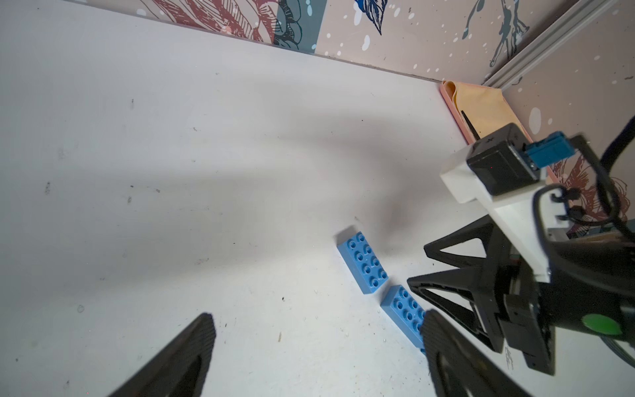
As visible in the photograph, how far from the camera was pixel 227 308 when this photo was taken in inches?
8.51

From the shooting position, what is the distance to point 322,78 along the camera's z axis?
1.332ft

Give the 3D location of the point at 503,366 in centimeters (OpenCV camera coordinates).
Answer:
(25.5, 22.0, 30.3)

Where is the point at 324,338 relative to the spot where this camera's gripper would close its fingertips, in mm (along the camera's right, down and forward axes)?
(9, 93, 141)

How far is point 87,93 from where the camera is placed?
24.9cm

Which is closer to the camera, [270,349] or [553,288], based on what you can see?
[553,288]

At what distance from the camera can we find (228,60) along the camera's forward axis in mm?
343

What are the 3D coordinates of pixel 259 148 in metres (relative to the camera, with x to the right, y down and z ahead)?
(-0.077, -0.058, 0.301)

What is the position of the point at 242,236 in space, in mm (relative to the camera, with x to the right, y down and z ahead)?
(-82, 43, 248)

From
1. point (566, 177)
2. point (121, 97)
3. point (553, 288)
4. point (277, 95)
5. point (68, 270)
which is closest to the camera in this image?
point (553, 288)

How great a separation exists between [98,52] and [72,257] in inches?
9.34

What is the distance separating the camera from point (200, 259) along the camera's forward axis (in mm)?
224

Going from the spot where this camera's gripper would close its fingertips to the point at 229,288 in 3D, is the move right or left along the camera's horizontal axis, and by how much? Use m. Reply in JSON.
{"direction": "left", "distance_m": 0.087}

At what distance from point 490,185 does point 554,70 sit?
2.315 feet

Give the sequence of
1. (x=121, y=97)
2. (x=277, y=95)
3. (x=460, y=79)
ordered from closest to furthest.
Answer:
(x=121, y=97) < (x=277, y=95) < (x=460, y=79)

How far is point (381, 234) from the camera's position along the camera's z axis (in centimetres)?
31.6

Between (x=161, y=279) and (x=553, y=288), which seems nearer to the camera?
(x=553, y=288)

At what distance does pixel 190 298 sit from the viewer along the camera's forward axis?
0.685ft

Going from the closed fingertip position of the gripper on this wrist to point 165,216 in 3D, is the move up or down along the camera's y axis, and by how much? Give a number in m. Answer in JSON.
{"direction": "up", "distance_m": 0.029}

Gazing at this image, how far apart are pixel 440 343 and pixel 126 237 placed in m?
0.259

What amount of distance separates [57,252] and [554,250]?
367 mm

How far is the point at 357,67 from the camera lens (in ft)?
1.517

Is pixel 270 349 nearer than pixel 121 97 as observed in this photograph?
Yes

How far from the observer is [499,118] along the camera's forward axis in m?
0.589

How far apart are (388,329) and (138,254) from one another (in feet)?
0.908

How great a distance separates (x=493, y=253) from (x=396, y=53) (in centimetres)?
50.6

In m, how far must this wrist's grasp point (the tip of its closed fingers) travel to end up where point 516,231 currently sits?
0.132
